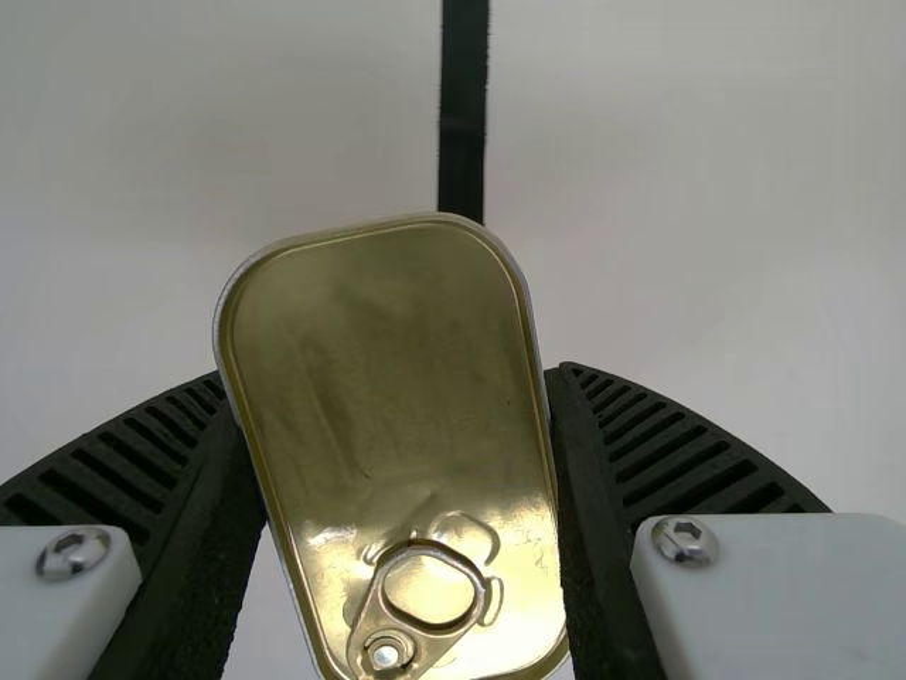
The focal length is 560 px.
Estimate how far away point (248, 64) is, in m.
0.209
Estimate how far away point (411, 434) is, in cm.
9.8
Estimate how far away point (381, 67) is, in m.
0.215
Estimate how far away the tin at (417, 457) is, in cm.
9.7
